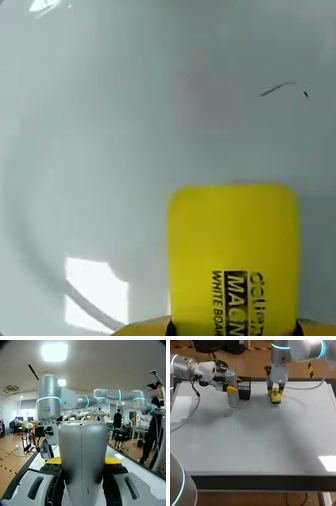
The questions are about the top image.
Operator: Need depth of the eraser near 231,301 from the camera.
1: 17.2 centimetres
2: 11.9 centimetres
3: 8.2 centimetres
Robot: 3
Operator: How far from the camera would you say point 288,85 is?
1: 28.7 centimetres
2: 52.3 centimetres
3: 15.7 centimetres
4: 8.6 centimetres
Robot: 3
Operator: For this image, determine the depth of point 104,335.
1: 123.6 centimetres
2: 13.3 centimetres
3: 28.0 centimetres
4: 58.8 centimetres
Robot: 2
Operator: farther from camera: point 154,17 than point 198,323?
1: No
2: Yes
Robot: 2
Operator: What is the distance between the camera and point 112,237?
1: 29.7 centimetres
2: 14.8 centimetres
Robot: 2
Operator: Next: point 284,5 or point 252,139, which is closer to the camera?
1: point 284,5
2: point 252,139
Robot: 2
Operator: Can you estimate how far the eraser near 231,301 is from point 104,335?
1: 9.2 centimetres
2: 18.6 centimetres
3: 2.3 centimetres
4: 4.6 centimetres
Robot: 1
